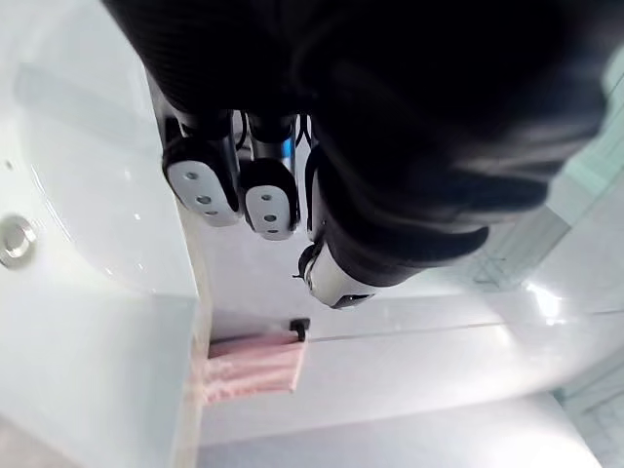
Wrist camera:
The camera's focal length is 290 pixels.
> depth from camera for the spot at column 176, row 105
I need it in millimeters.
Depth: 77 mm.
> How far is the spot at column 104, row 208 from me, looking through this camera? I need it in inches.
That's 12.9 in.
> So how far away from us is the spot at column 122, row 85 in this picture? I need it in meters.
Somewhere near 0.265 m.
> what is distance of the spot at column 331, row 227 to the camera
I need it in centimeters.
The depth is 8.1 cm.
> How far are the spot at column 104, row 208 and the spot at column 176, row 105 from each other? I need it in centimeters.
The distance is about 32.2 cm.
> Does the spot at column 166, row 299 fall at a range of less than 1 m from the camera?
Yes
